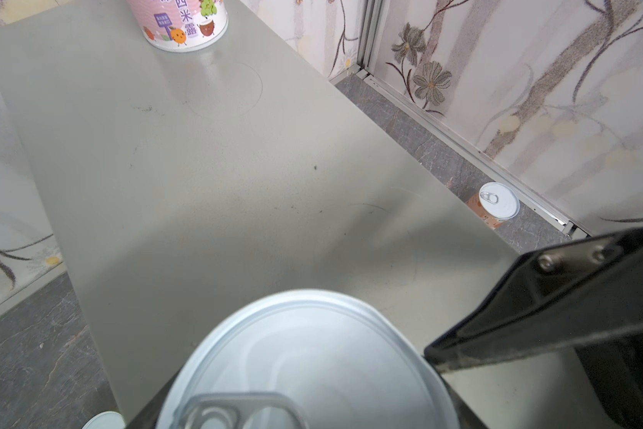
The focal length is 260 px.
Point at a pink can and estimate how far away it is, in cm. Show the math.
Location: (179, 17)
Edge pixels: (137, 20), (227, 20)
Apparent span = 227 - 137 = 90 px
Actual span ≈ 7.0 cm
Distance from the camera = focal length * actual span / apparent span = 260 * 7.0 / 90 = 20.2 cm
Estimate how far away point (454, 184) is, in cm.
58.4
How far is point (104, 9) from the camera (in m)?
0.24
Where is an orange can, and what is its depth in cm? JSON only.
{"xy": [497, 203], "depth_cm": 50.5}
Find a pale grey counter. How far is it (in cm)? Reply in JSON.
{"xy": [210, 169], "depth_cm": 17.2}
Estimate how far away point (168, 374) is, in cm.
12.3
